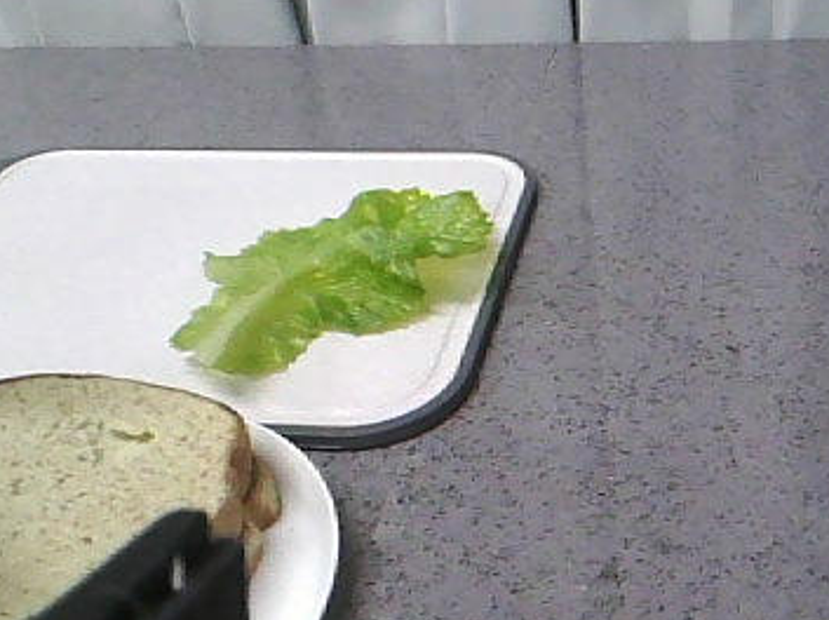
Relative to the gripper, the plate near 294,553 is on the left.
Right now, the green lettuce near 334,278 is 41 cm from the gripper tips.
The remaining forward travel before the fingers are even with the plate near 294,553 is 22 cm.
